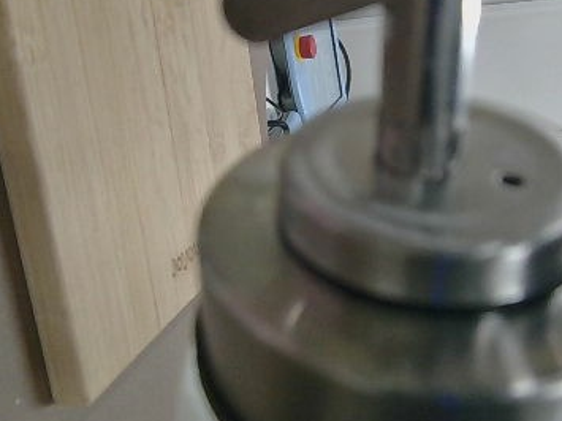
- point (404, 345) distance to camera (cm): 13.5
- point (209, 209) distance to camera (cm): 17.6
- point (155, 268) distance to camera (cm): 35.6
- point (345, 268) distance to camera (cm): 14.2
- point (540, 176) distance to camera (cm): 15.4
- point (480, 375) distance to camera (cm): 13.2
